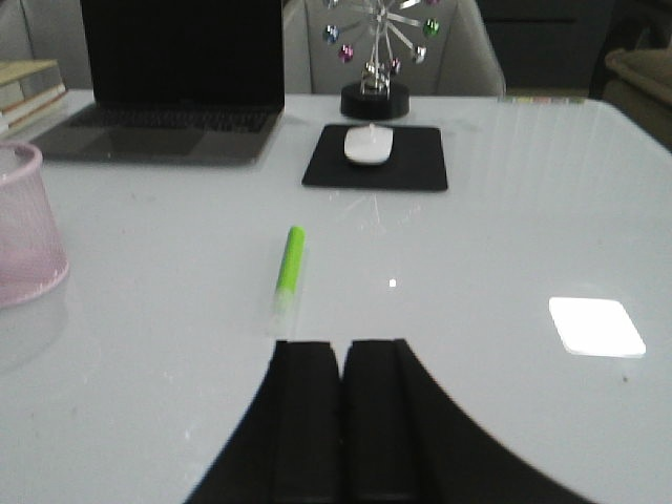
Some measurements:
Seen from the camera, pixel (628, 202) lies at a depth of 54.5 centimeters.
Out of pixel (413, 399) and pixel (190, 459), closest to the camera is pixel (413, 399).
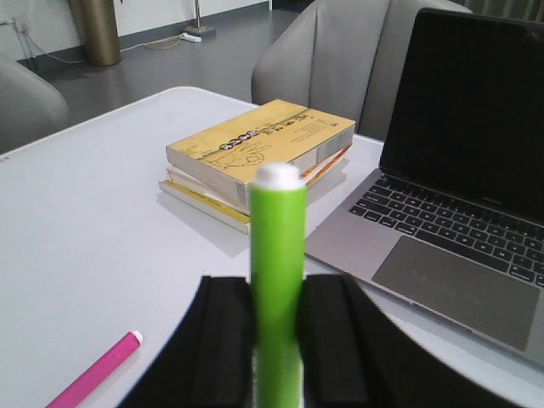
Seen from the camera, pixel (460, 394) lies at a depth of 6.8 centimeters.
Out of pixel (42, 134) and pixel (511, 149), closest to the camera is pixel (511, 149).
